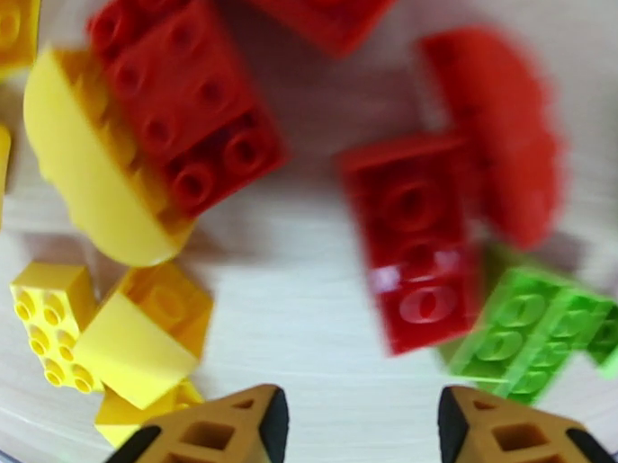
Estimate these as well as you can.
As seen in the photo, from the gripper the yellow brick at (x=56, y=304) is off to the left.
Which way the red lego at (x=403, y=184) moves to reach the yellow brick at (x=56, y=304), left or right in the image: left.
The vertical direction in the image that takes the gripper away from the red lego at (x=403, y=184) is down.
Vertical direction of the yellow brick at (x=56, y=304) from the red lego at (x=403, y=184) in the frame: down
